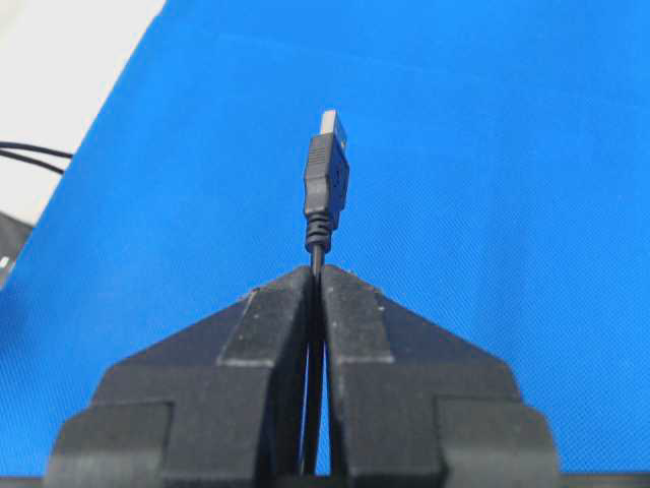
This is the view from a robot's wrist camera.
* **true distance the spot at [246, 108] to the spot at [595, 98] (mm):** 162
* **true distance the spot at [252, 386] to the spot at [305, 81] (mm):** 267
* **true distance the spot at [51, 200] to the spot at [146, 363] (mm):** 243
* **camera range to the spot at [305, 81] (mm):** 324
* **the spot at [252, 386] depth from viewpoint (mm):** 76
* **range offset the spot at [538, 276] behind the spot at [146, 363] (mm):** 177
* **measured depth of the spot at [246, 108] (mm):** 318
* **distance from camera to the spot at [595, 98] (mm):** 302
